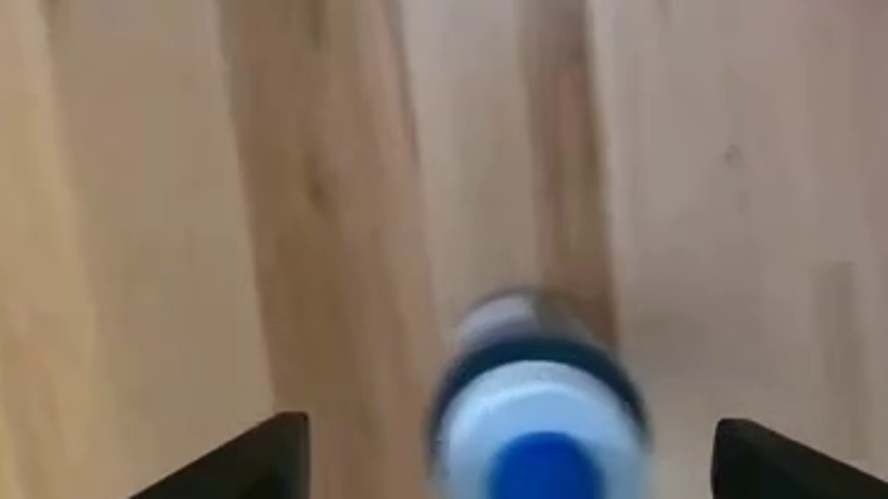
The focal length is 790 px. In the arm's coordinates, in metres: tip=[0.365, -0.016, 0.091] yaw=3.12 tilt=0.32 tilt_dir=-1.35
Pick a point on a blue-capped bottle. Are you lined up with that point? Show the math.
Blue-capped bottle: pixel (548, 473)
Spot straight below the gripper: (528, 458)
Gap right in the image ~ 0.003 m
Gap up in the image ~ 0.001 m
Image right, in the arm's axes = (cos(yaw), sin(yaw)) = (cos(3.12), sin(3.12)) = (-1.000, 0.022)
Image up, in the arm's axes = (-sin(yaw), cos(yaw)) = (-0.022, -1.000)
Move = gap right * image right + gap up * image up = 0.003 * (-1.000, 0.022) + 0.001 * (-0.022, -1.000) = (-0.003, -0.001) m
Goal = tip + move = (0.365, -0.016) + (-0.003, -0.001) = (0.362, -0.017) m
Distance to move = sqrt((-0.003)**2 + (-0.001)**2) = 0.003 m
Lined up (within 0.02 m)? 0.003 < 0.02, so yes
